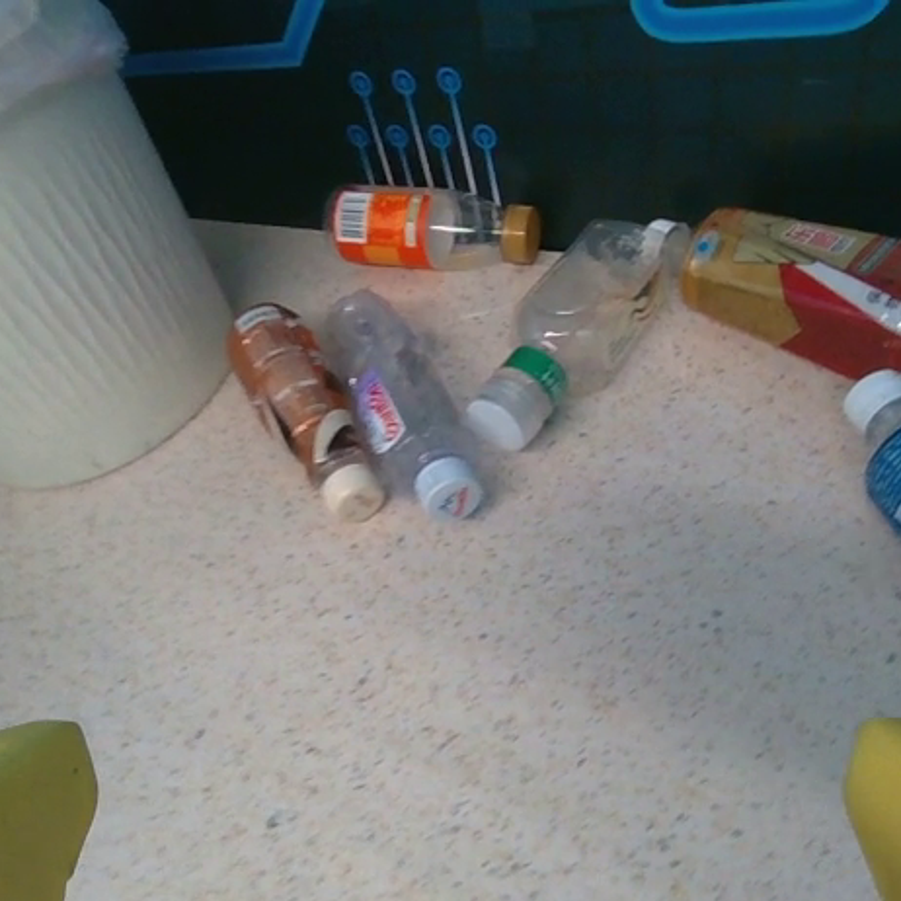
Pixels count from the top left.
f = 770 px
Q: To get to the green-capped bottle near 580,322, must the orange-banded bottle near 416,223 move right or left in the picture?
[a] left
[b] right
A: [b] right
Q: Which horizontal direction does the blue-capped bottle near 398,414 take toward the red-and-gold bottle near 823,293 in this image, right or left?
[a] left
[b] right
A: [b] right
Q: Up or down in the image: which way must the orange-banded bottle near 416,223 move to reach the blue-capped bottle near 398,414?
[a] up
[b] down
A: [b] down
Q: State whether the red-and-gold bottle near 823,293 lies to the right or left of the brown bottle near 293,391 as seen in the image.
[a] right
[b] left
A: [a] right
Q: Is the brown bottle near 293,391 narrow enough for the fingers, given they open to 75 mm?
[a] Yes
[b] No
A: [a] Yes
